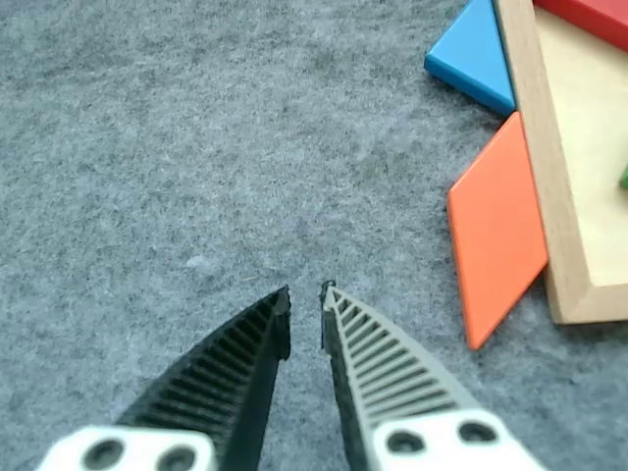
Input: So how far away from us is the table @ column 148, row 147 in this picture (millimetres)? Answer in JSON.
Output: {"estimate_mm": 173}
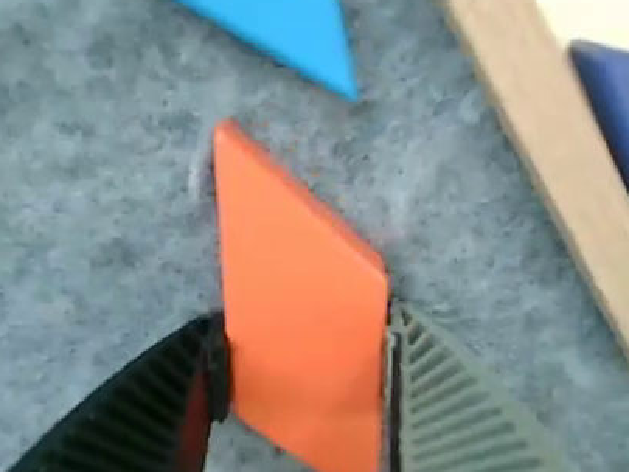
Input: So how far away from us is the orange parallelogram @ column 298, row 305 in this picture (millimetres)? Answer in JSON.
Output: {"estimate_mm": 121}
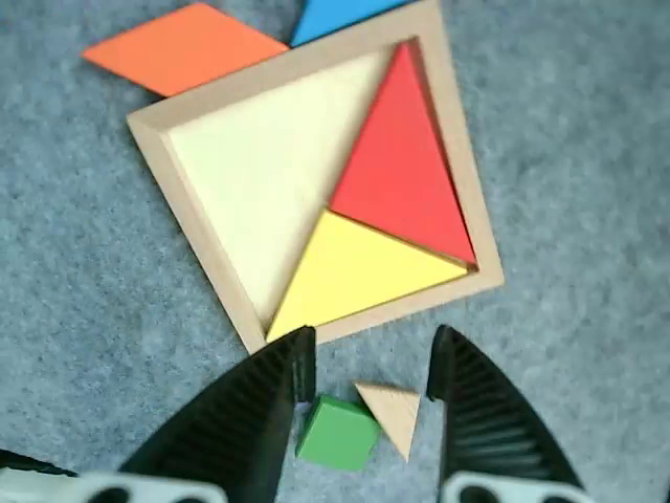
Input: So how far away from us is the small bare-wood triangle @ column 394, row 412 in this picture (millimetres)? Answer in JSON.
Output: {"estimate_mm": 231}
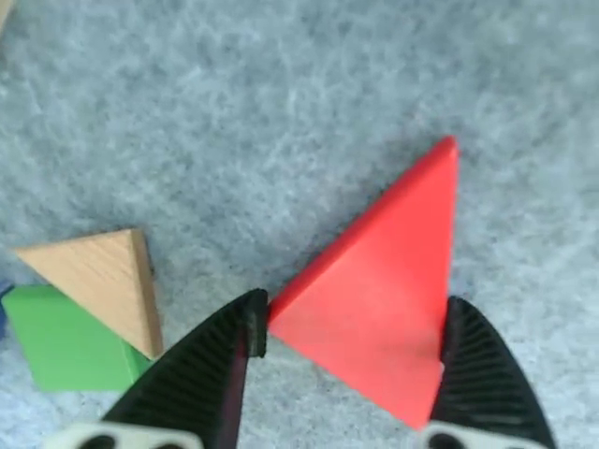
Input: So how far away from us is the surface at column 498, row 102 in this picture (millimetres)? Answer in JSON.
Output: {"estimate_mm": 90}
